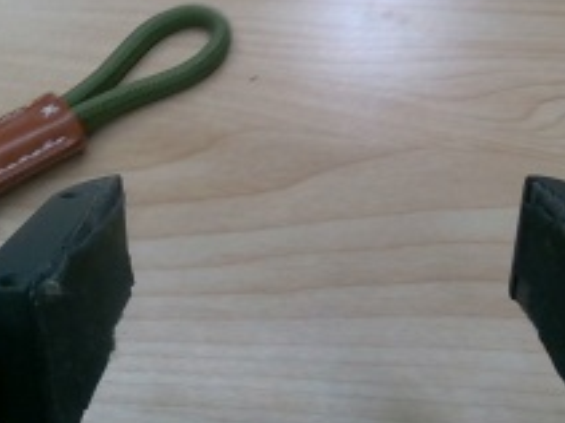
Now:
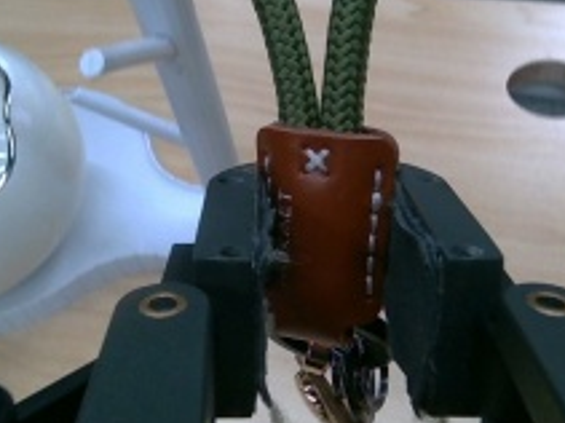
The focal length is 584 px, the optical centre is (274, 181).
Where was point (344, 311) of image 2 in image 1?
moved
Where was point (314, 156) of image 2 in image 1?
moved
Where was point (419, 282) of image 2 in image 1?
on the gripper
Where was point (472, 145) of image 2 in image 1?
out of view
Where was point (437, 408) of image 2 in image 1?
on the gripper
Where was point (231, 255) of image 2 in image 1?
on the gripper
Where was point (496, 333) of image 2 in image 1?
on the gripper
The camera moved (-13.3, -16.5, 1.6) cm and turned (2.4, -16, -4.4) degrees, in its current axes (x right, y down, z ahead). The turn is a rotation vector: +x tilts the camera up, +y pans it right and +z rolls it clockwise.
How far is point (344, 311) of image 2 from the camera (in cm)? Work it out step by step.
In image 1: it moved, so can't triangulate
Estimated depth ≈ 9.2 cm
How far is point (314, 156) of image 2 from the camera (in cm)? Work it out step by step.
In image 1: it moved, so can't triangulate
Estimated depth ≈ 8.8 cm
